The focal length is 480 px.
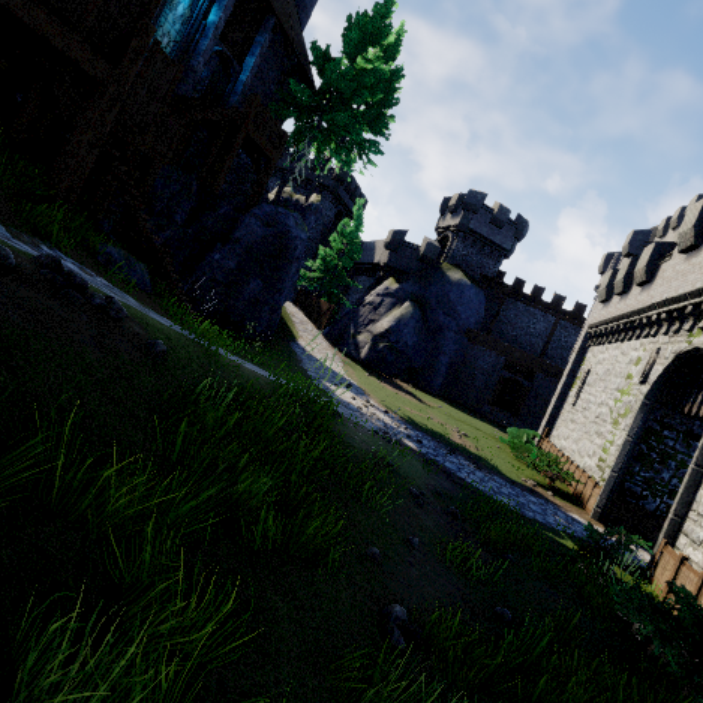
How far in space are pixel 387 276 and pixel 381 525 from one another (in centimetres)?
3687

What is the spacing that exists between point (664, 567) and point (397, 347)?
25.4 m

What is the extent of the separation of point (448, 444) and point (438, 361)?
18.5 metres

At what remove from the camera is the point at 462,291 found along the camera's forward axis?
127ft

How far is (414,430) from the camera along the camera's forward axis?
18.3 metres

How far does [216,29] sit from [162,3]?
8.35ft

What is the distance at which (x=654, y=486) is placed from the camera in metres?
16.3

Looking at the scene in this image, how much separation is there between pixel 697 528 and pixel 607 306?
17.3 m

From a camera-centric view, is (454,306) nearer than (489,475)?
No

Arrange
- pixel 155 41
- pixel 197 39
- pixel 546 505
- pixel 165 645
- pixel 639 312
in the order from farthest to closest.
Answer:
1. pixel 639 312
2. pixel 197 39
3. pixel 546 505
4. pixel 155 41
5. pixel 165 645

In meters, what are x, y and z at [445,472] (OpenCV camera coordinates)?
(2.66, 3.34, 13.42)

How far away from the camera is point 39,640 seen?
2337mm

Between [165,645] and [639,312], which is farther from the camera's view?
[639,312]

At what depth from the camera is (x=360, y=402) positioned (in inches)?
757

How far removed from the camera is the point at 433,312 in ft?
125

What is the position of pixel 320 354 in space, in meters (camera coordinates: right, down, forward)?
(-1.74, 0.11, 28.19)

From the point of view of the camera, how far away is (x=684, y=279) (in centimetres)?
1624

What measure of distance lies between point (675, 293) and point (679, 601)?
42.3ft

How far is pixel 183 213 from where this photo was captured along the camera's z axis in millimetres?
19336

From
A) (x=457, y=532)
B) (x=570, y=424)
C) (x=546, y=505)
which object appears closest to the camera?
(x=457, y=532)

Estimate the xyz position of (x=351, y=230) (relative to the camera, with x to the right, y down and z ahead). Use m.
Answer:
(0.09, -9.76, 37.84)

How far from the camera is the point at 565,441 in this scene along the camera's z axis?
81.0ft

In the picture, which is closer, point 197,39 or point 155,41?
point 155,41
